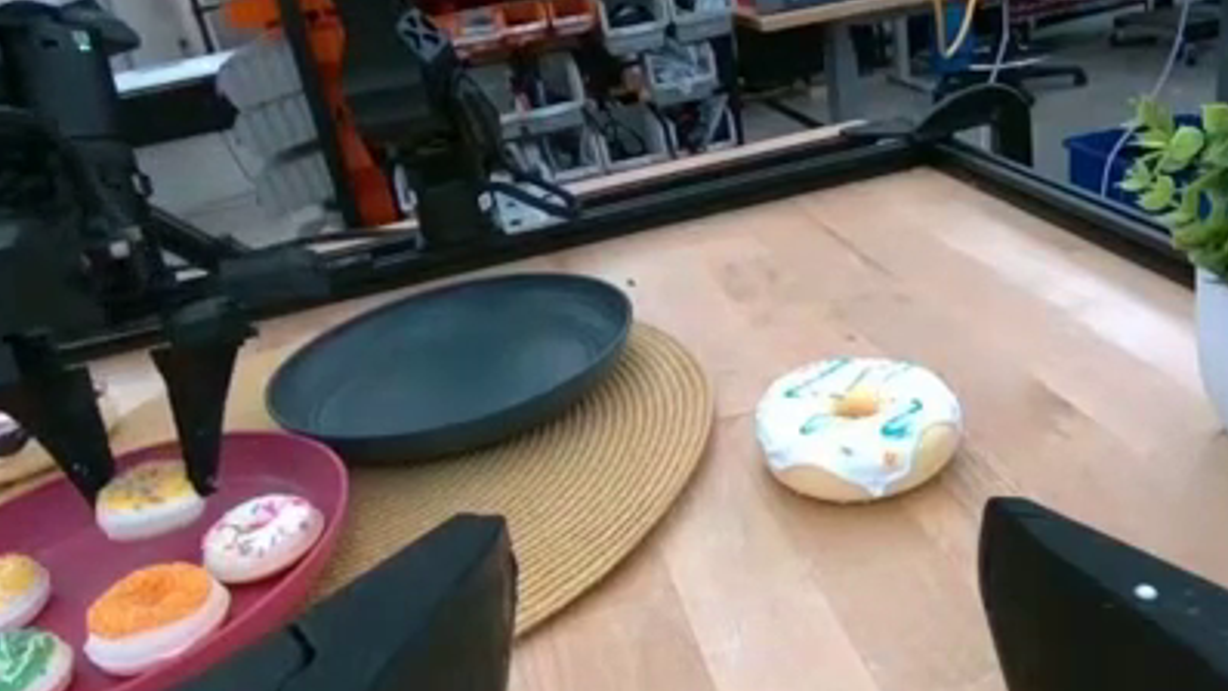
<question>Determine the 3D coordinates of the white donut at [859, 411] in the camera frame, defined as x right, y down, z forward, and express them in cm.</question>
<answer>(8.1, 1.8, 39.7)</answer>
